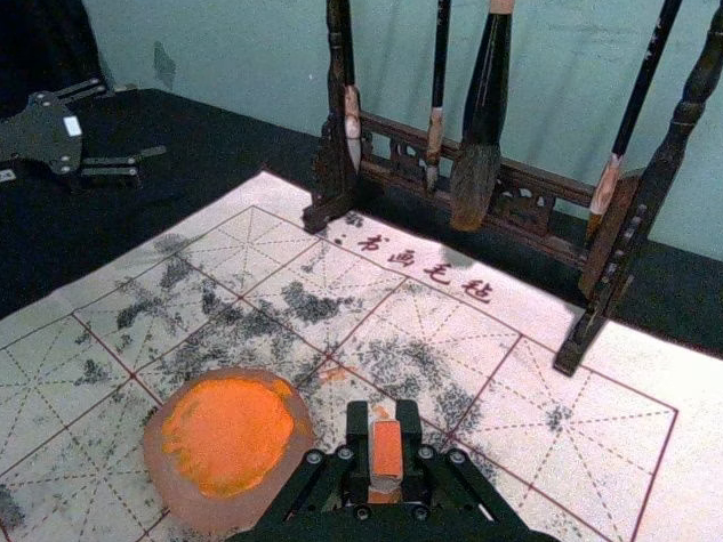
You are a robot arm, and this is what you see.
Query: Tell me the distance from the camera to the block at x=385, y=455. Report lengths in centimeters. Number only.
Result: 14.4
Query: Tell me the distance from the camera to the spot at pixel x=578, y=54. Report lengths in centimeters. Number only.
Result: 35.4
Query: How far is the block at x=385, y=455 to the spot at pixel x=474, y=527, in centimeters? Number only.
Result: 4.3
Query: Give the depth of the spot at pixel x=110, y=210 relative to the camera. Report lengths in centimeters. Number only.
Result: 48.4
